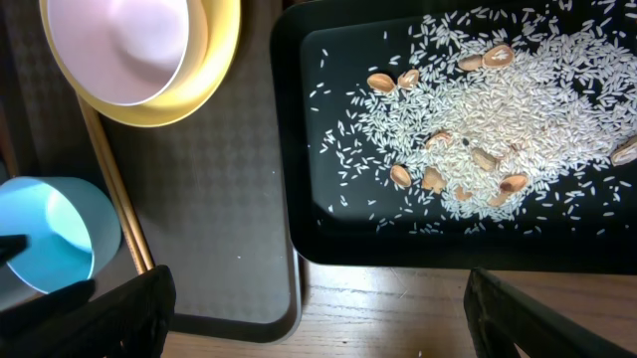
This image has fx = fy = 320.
Roughly how far is point 257,253 from point 457,248 in the actual scene (millimeters)? A rough figure will do. Leave out the unit.
174
What's the camera depth reading for point 257,253 (millimeters)? A rough figure will do. Leave out the unit.
304
How far away from the viewer does point 555,44 sit (millimeters)? A rough figure will do. Leave out the unit.
213
So which is further, point 411,207 or point 500,20?
point 411,207
Estimate the camera's range to point 464,206. (in millimeters) A rough figure will do. Leave out the unit.
250
